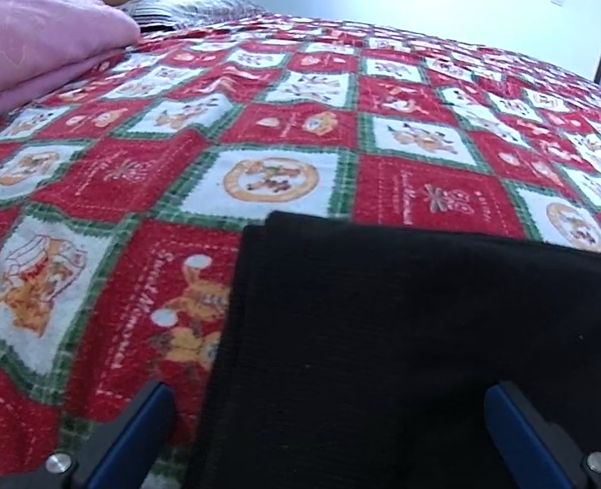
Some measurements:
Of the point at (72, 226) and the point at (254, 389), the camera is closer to the point at (254, 389).
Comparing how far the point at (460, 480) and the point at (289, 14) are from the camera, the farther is the point at (289, 14).
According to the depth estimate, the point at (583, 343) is 102mm from the camera.
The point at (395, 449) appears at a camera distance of 85mm.
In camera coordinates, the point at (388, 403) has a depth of 93mm.
